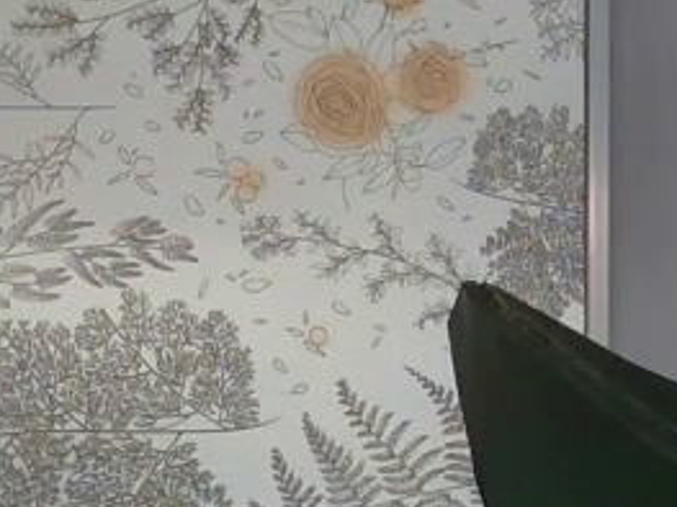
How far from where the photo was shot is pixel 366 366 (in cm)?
40.8

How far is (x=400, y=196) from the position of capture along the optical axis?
416 mm

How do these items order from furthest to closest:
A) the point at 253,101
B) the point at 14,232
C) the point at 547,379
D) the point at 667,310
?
the point at 667,310 → the point at 253,101 → the point at 14,232 → the point at 547,379

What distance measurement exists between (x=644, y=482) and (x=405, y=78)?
1.102 ft

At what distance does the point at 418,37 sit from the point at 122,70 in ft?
0.410

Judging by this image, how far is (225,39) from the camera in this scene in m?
0.389

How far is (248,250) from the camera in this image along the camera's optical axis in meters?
0.391

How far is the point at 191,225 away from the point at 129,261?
0.028 m

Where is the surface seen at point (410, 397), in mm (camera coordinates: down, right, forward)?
(56, 27, 415)

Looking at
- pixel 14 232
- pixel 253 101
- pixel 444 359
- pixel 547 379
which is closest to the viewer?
pixel 547 379

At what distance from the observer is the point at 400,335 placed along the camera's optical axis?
414mm

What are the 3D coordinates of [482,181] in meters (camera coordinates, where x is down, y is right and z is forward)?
(-0.030, 0.058, 0.431)

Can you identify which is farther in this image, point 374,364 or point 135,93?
point 374,364

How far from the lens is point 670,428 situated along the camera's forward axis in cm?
9.7

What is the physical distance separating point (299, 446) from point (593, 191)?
0.168m

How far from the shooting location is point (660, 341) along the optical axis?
461 mm

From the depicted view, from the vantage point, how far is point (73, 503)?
14.28 inches

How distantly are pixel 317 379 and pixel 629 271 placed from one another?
0.160m

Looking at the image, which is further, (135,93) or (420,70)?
(420,70)

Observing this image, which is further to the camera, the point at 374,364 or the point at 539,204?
the point at 539,204

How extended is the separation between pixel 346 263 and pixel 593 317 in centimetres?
11.4

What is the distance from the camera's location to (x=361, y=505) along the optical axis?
40.6 cm

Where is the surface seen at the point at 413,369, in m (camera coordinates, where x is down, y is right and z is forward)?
(0.045, 0.028, 0.416)
